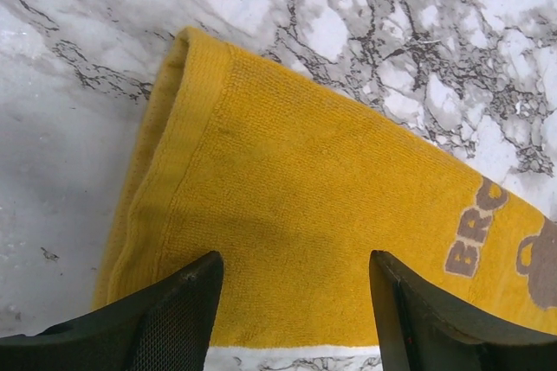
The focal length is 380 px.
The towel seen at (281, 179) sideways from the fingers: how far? left: 6 mm
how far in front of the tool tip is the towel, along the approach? about 31 mm
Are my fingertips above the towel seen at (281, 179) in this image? no
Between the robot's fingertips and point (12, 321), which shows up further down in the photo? point (12, 321)
